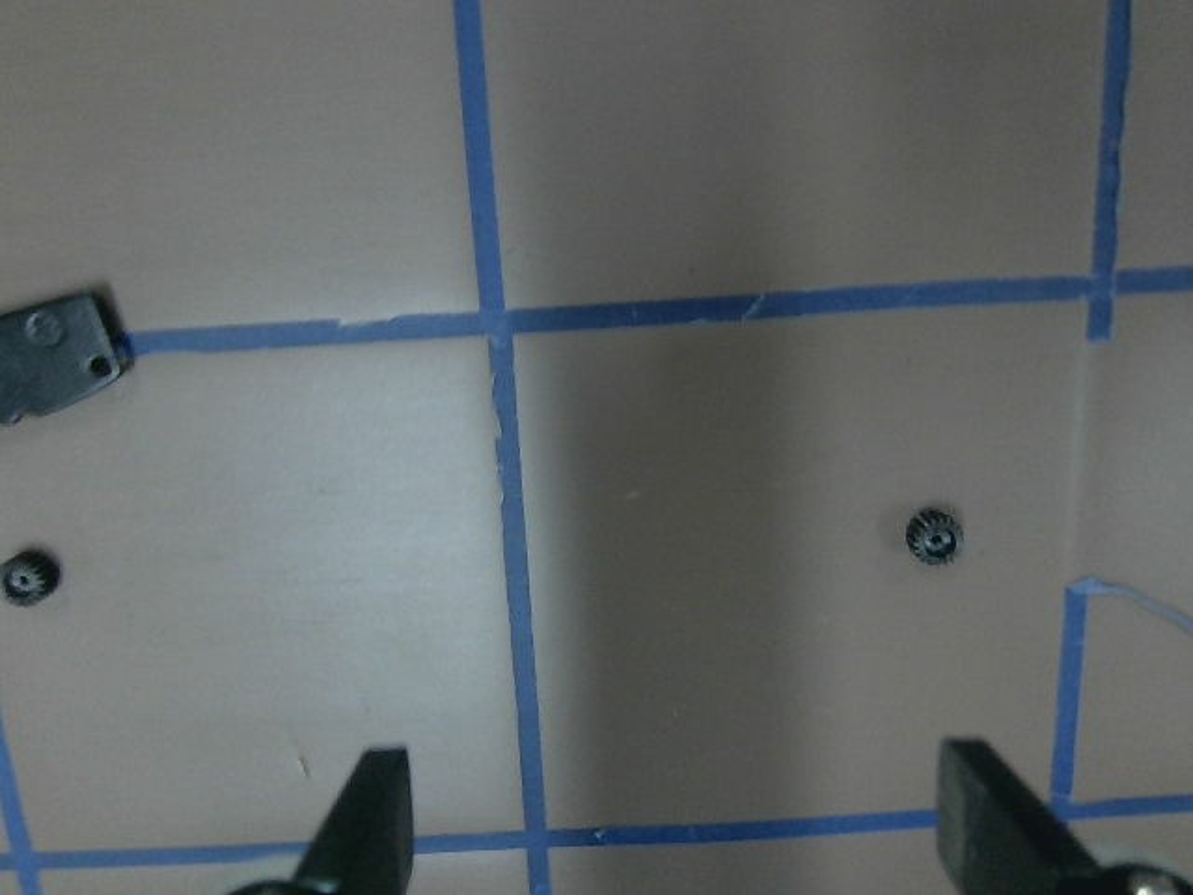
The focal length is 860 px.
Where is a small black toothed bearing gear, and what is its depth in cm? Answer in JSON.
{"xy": [934, 532], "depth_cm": 36.3}
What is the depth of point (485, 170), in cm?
33.4
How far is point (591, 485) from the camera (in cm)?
36.4
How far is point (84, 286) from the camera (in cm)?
34.4
